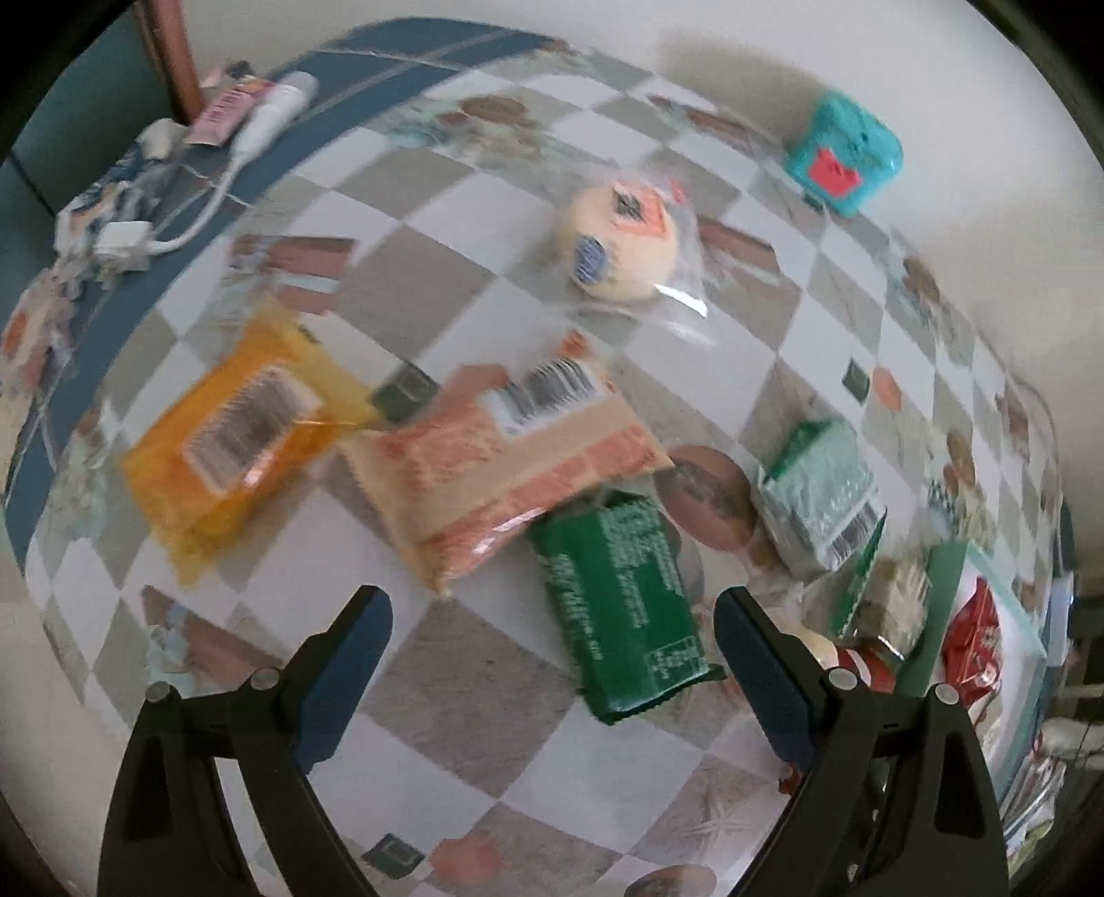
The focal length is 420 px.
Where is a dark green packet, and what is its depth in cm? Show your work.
Pixel: (611, 571)
Edges: (562, 625), (680, 577)
Span in pixels = sqrt((680 - 562)^2 + (625 - 577)^2) = 127 px
True span ≈ 4.2 cm
Distance from the camera = focal length * true span / span in pixels = 420 * 4.2 / 127 = 13.9 cm
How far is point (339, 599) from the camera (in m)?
0.144
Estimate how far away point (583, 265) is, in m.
0.150
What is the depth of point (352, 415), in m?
0.146
